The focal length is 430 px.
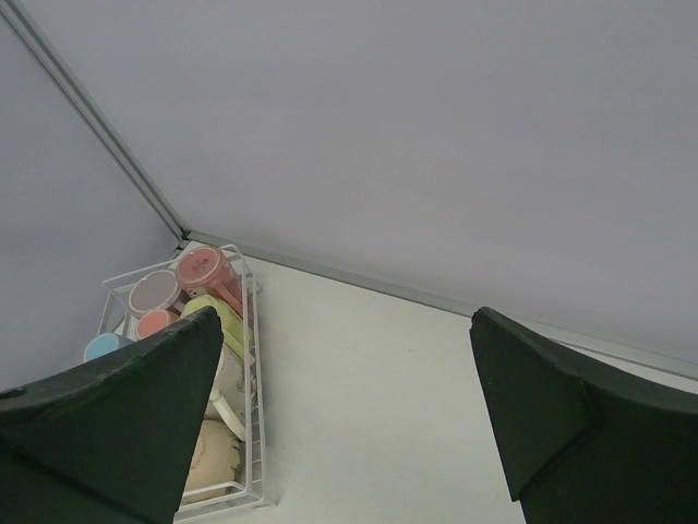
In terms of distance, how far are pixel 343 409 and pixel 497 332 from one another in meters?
0.569

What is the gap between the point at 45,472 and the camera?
0.208ft

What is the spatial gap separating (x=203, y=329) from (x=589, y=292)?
578 mm

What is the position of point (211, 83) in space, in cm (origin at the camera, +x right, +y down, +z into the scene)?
(-20.2, -26.3, 61.1)

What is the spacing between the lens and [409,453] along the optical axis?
0.591m

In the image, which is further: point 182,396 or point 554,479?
point 182,396

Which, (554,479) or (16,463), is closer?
(16,463)

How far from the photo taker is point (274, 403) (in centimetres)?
68.5

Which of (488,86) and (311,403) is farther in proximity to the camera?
(311,403)

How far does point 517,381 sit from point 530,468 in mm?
21

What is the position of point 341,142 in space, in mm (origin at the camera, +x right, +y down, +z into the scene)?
(-12, -168, 580)

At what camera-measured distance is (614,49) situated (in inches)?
13.86

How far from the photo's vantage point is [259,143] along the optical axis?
66.3 cm

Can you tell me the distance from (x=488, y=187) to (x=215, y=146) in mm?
463

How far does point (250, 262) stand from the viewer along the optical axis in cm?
90.8

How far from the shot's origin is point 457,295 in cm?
72.2

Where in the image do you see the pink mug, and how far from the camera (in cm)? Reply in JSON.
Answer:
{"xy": [205, 272], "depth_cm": 68.1}

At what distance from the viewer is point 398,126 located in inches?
20.28
